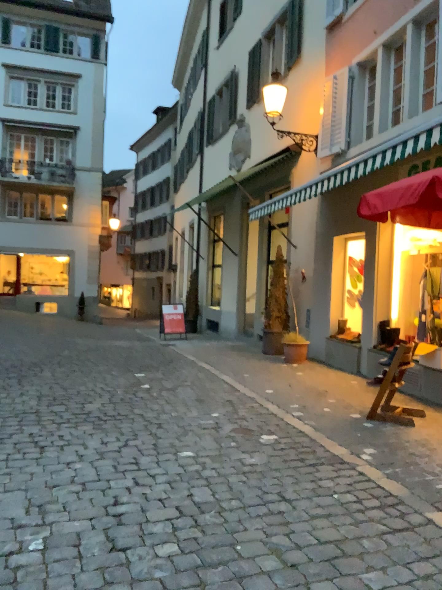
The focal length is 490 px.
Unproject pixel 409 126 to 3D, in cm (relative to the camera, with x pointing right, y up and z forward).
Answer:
(159, 135, 410)

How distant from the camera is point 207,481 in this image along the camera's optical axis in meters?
3.21

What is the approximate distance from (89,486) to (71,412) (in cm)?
168

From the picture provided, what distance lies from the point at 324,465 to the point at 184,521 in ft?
4.37

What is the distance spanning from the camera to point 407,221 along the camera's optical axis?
3.30m

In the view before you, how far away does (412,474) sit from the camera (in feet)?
11.4

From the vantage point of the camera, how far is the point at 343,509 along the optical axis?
114 inches

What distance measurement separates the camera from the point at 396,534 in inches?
104

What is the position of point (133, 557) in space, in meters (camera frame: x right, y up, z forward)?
(-0.41, -1.27, 2.32)

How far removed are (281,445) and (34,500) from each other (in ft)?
6.48

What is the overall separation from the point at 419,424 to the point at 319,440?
110 centimetres

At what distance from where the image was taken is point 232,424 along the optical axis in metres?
4.54

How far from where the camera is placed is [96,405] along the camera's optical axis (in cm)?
493

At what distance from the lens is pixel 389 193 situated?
307cm

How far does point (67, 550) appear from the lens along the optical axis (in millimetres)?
2348

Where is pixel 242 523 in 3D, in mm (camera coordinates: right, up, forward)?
(118, -1280, 2676)
